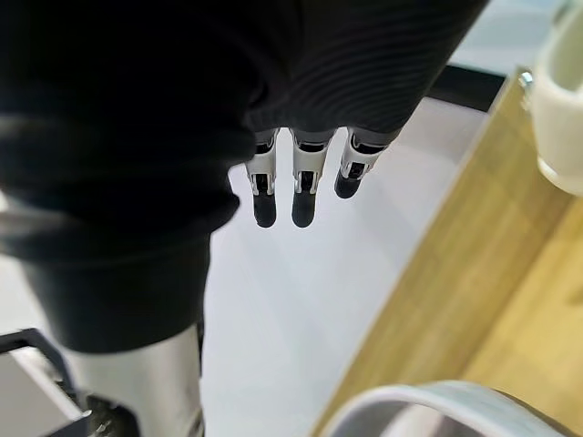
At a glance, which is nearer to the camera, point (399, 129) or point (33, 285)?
point (33, 285)

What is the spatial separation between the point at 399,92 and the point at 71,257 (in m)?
0.07

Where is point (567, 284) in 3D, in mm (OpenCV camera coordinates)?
(129, 26, 122)

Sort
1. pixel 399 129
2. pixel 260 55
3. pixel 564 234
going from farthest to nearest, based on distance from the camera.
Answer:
pixel 564 234
pixel 399 129
pixel 260 55

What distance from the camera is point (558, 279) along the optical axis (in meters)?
0.13

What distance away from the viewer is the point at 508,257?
17.9 cm

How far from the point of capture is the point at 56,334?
1.92 inches

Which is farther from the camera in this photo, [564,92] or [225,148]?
[564,92]

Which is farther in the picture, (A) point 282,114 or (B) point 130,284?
(A) point 282,114

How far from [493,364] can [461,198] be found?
10.9cm

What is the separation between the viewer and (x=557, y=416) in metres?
0.08

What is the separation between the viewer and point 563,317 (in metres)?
0.11

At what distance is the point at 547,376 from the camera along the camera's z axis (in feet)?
0.32

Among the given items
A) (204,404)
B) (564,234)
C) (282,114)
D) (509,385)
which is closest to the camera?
(282,114)

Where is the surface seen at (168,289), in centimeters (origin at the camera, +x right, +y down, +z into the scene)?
(-2.1, 1.1, 5.0)

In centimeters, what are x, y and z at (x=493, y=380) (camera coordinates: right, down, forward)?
(9.8, 7.1, 12.7)

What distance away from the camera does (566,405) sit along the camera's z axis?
0.267 ft

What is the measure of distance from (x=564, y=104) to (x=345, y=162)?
84 mm

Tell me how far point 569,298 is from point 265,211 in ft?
0.48

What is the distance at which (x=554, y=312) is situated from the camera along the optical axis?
120 millimetres

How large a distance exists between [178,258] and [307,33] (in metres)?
0.04

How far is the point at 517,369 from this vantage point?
0.12 metres

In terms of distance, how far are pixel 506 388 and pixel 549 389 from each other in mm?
25
